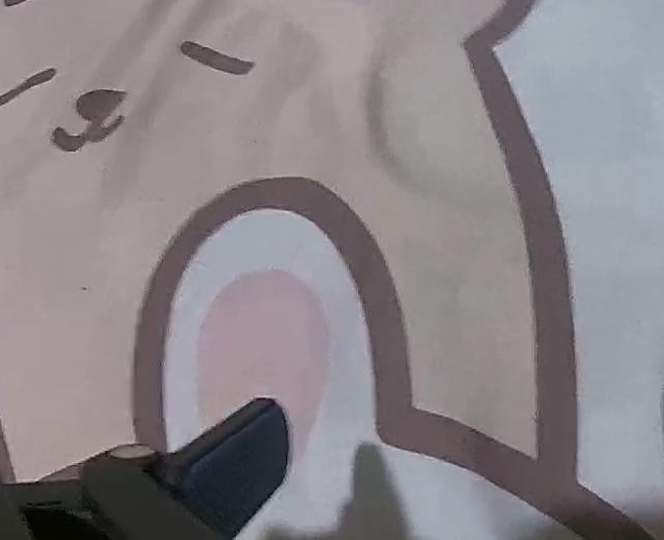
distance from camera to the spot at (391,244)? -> 0.235m from the camera.
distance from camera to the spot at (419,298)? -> 0.225m from the camera.
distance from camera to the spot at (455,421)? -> 0.207m from the camera.
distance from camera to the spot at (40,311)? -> 0.258m from the camera.
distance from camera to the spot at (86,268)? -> 0.261m from the camera.
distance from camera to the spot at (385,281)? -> 0.230m from the camera.
